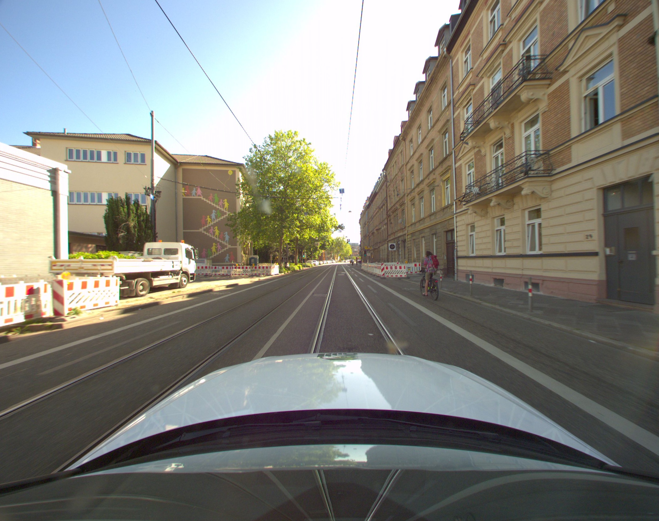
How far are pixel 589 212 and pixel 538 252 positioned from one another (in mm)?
2582

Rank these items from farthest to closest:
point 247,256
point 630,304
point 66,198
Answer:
point 247,256, point 66,198, point 630,304

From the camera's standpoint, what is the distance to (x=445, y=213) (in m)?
17.5

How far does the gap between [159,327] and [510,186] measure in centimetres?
1228

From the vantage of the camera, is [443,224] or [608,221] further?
[443,224]

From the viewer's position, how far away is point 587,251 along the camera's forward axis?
7513 millimetres

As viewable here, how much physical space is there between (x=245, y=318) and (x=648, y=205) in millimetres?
10569

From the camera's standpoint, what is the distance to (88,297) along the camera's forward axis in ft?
29.9

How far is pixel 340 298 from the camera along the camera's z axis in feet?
32.3

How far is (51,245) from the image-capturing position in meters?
10.6

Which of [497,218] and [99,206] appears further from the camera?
[99,206]

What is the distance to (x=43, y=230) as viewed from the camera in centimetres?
1035

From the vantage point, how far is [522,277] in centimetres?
1029

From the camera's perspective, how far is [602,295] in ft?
24.0

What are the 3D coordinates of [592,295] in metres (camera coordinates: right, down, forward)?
(7.76, 1.07, 7.40)

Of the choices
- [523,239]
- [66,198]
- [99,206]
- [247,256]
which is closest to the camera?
[523,239]

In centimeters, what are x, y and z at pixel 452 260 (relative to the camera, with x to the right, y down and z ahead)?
(825, 7, 1718)

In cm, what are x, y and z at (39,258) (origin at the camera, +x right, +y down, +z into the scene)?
(-1216, -1, 1018)

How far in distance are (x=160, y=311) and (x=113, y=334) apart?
2.66 m

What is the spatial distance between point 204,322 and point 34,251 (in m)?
9.87

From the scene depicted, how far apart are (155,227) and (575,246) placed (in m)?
23.0

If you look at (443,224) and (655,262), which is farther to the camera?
(443,224)

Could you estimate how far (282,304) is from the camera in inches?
334
